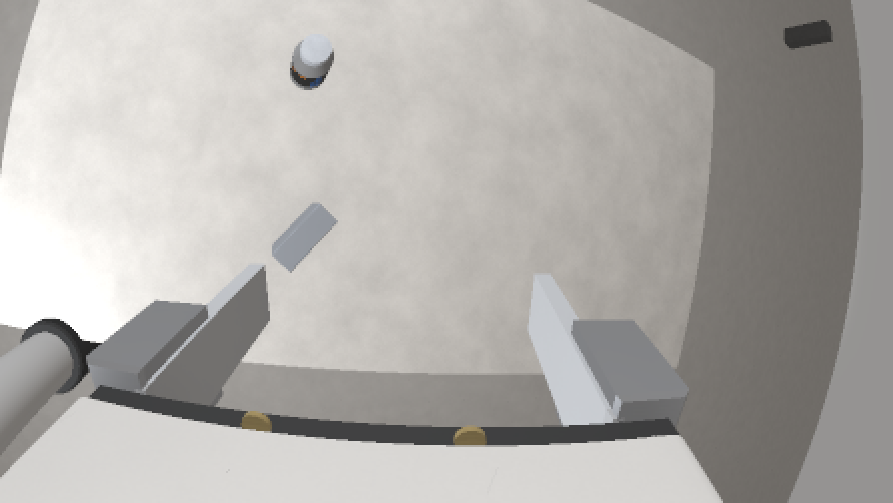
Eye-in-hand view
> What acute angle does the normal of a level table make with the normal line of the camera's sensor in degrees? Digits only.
23
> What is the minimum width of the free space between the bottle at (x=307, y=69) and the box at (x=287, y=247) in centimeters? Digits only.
12.8
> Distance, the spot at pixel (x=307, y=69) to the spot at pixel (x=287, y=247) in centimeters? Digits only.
17.5
